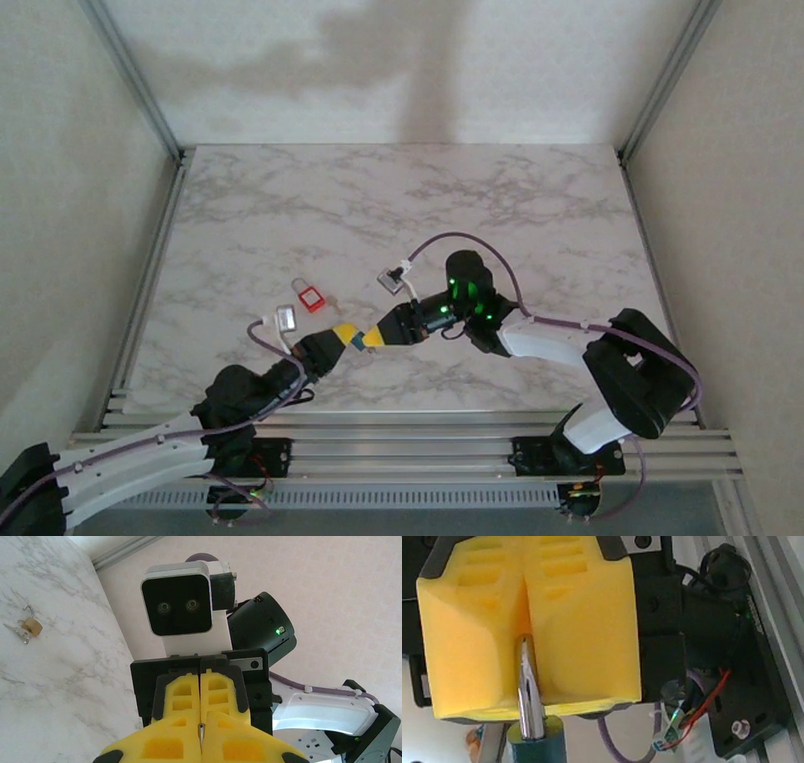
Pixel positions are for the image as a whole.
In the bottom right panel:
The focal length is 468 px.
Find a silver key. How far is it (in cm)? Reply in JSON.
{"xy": [528, 683], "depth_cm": 8.4}
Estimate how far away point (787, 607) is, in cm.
35.5
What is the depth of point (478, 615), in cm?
9.2
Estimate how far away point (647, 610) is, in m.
0.16
